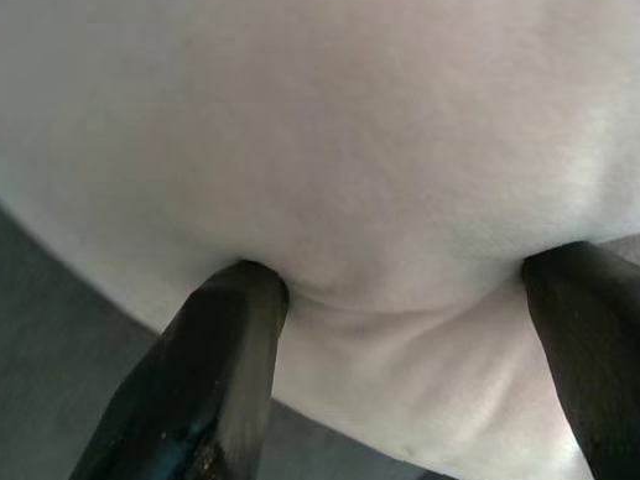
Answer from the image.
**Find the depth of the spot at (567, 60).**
Approx. 0.061 m

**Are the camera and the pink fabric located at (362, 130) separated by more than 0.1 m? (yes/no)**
No

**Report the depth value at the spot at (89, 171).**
Approx. 0.084 m

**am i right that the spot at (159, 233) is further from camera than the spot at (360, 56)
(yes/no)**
Yes

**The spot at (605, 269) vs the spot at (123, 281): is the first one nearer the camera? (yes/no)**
Yes

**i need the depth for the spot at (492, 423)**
Approx. 0.113 m

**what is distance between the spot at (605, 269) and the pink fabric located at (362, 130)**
Approx. 0.042 m

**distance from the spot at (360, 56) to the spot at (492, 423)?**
Approx. 0.090 m

